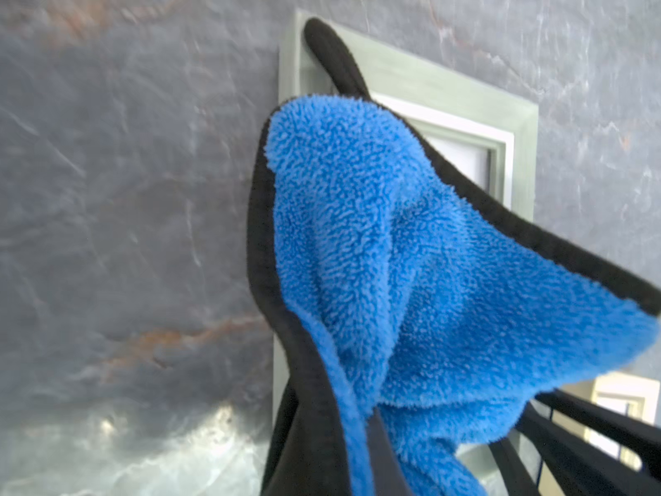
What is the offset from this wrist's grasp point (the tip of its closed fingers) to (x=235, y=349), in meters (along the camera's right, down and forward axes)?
(-0.036, -0.012, 0.013)

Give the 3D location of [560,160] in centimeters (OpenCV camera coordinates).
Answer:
(16.7, -6.0, 20.3)

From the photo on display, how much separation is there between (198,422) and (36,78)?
0.383 feet

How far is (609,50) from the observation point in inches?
8.91

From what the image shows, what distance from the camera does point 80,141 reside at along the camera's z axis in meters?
0.08

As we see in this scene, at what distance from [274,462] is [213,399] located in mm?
47

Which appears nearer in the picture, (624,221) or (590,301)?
(590,301)

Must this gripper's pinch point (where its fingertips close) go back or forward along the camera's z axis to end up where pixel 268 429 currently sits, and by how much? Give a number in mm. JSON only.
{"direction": "forward", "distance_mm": 22}

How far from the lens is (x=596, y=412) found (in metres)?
0.13

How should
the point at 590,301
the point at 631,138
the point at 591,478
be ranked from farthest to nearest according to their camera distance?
the point at 631,138 > the point at 591,478 > the point at 590,301

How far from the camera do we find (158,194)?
9.4 cm

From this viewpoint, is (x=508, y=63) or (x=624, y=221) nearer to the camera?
(x=508, y=63)

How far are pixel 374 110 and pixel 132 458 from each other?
13.4 centimetres

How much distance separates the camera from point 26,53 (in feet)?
0.25

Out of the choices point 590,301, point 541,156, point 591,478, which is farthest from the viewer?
point 541,156

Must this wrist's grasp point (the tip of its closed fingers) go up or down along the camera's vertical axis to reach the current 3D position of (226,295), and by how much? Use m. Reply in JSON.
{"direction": "up", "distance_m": 0.032}

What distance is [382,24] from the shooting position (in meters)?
0.13

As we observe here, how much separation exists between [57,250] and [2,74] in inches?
1.88

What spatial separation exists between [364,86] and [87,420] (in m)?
0.14

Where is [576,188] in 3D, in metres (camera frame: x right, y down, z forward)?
(0.189, -0.043, 0.216)

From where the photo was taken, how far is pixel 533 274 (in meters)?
0.08

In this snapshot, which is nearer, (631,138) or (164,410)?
(164,410)

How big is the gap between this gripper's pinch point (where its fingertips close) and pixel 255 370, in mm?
34

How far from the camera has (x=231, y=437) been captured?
0.11m

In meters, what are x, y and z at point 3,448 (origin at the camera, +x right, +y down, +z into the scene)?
(-0.097, 0.056, 0.081)

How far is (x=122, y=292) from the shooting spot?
9.2 centimetres

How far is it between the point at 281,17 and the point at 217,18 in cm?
2.5
